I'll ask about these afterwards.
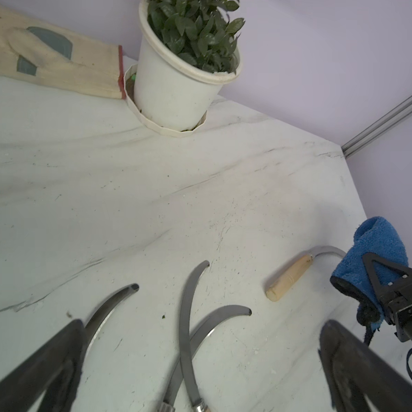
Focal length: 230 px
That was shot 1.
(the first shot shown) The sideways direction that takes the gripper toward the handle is right.
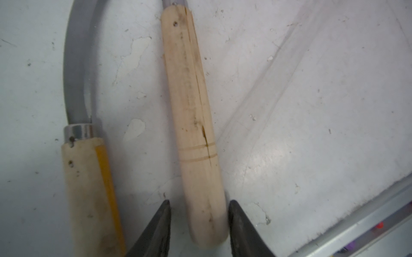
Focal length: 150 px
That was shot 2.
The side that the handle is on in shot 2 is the left.
